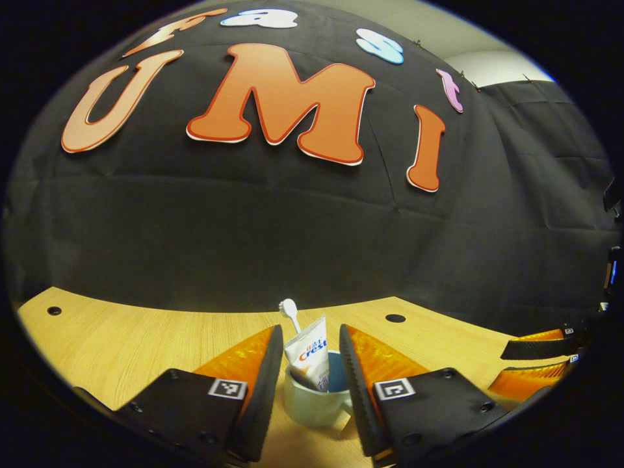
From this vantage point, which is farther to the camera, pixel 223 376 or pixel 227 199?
pixel 227 199

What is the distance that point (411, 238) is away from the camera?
0.58 m

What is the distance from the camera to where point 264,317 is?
46.1 cm

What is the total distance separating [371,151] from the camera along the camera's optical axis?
453 mm

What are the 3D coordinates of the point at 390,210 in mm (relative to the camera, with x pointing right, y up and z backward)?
(206, 70, -518)

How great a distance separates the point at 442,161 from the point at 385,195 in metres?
0.30

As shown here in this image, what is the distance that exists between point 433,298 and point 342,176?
2.087 feet

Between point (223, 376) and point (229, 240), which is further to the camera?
point (229, 240)

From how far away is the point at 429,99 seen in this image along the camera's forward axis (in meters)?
0.49

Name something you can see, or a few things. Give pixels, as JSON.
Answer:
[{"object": "cup", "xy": [313, 403]}]

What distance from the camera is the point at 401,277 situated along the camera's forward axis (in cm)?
60.8

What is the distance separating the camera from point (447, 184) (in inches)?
23.03

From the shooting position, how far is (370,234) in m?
0.52

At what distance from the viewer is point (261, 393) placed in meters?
0.06

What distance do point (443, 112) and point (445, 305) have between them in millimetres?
855

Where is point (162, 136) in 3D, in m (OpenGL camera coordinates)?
(-0.280, 0.211, -0.276)

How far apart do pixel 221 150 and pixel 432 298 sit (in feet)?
2.81

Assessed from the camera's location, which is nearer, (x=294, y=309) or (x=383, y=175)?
(x=294, y=309)
